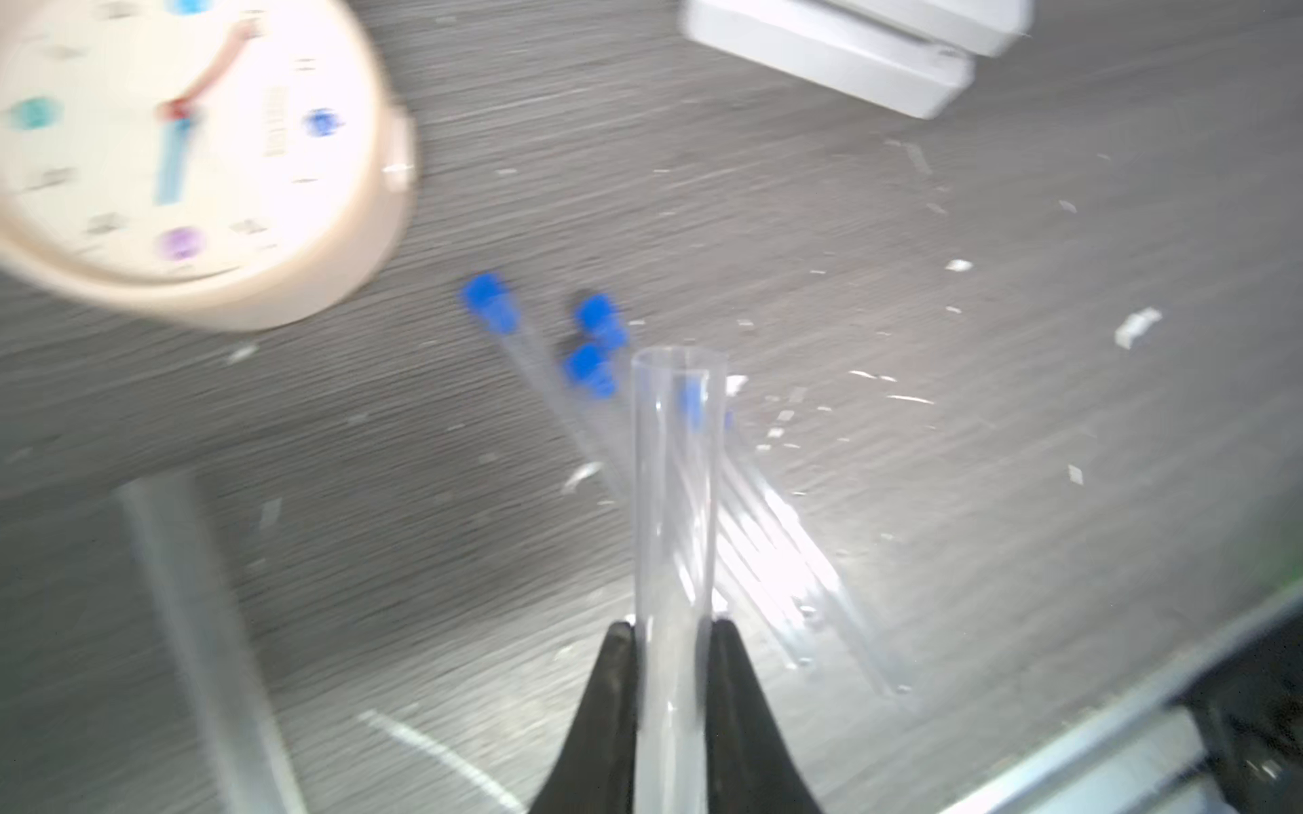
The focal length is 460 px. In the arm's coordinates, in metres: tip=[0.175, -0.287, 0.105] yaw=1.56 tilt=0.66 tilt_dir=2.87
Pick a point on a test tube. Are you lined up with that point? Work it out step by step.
Test tube: pixel (672, 682)
Spot straight below the gripper: (658, 652)
Error right in the image ≈ 0.001 m
Error up in the image ≈ -0.003 m
Image right, in the arm's axes = (cos(yaw), sin(yaw)) = (cos(1.56), sin(1.56)) = (0.011, 1.000)
Image up, in the arm's axes = (-sin(yaw), cos(yaw)) = (-1.000, 0.011)
Move = error right · image right + error up · image up = 0.001 · (0.011, 1.000) + (-0.003) · (-1.000, 0.011) = (0.003, 0.001) m
Goal = tip + move = (0.175, -0.287) + (0.003, 0.001) = (0.178, -0.286) m
Distance to move = √(0.003² + 0.001²) = 0.003 m
Lined up (within 0.02 m)? 0.003 < 0.02, so yes
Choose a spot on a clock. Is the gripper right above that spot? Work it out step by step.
Clock: pixel (210, 137)
Spot straight below the gripper: (658, 652)
Error right in the image ≈ -0.130 m
Error up in the image ≈ 0.131 m
Image right, in the arm's axes = (cos(yaw), sin(yaw)) = (cos(1.56), sin(1.56)) = (0.011, 1.000)
Image up, in the arm's axes = (-sin(yaw), cos(yaw)) = (-1.000, 0.011)
Move = error right · image right + error up · image up = -0.130 · (0.011, 1.000) + 0.131 · (-1.000, 0.011) = (-0.132, -0.129) m
Goal = tip + move = (0.175, -0.287) + (-0.132, -0.129) = (0.043, -0.416) m
Distance to move = √((-0.132)² + (-0.129)²) = 0.185 m
Lined up (within 0.02 m)? 0.185 ≥ 0.02, so no
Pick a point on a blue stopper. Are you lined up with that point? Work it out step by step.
Blue stopper: pixel (486, 295)
Spot straight below the gripper: (658, 652)
Error right in the image ≈ -0.052 m
Error up in the image ≈ 0.099 m
Image right, in the arm's axes = (cos(yaw), sin(yaw)) = (cos(1.56), sin(1.56)) = (0.011, 1.000)
Image up, in the arm's axes = (-sin(yaw), cos(yaw)) = (-1.000, 0.011)
Move = error right · image right + error up · image up = -0.052 · (0.011, 1.000) + 0.099 · (-1.000, 0.011) = (-0.100, -0.051) m
Goal = tip + move = (0.175, -0.287) + (-0.100, -0.051) = (0.075, -0.338) m
Distance to move = √((-0.100)² + (-0.051)²) = 0.112 m
Lined up (within 0.02 m)? 0.112 ≥ 0.02, so no
